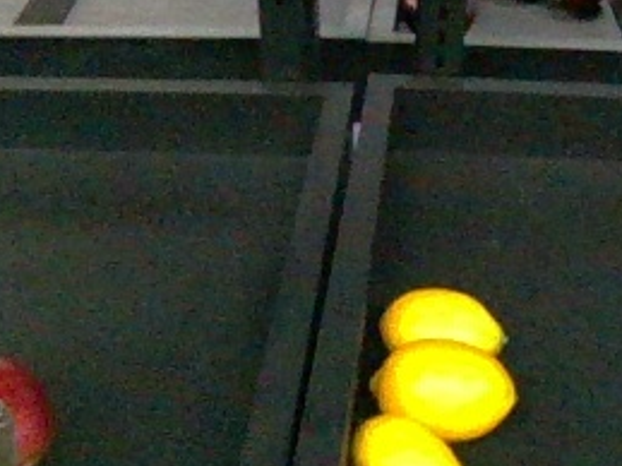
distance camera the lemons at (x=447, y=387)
61.3 centimetres.
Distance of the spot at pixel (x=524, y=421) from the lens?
Roughly 64.4 centimetres.
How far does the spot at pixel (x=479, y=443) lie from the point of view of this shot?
About 62.8 centimetres.
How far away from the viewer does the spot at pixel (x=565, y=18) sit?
118.3 centimetres.
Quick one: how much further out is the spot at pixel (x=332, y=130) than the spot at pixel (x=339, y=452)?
Depth difference is 30.8 centimetres.
